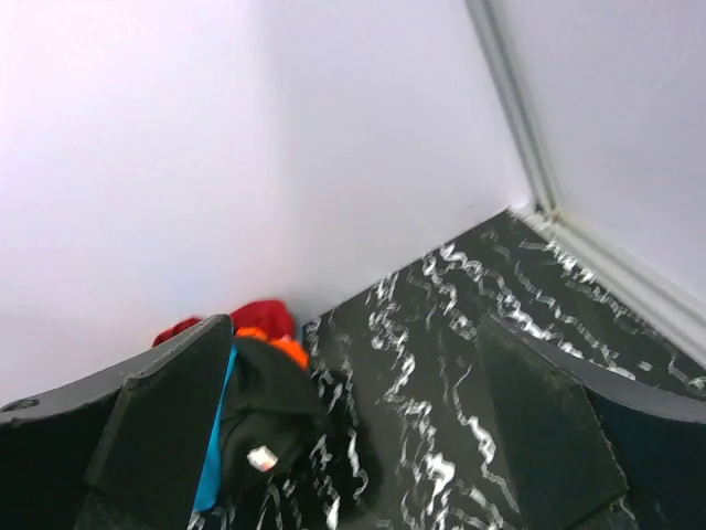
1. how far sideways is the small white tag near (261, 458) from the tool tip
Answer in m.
0.097 m left
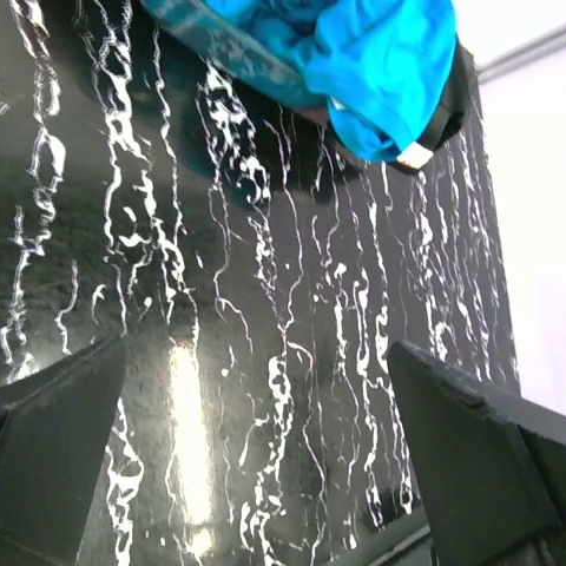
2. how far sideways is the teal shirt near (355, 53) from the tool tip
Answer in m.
0.072 m right
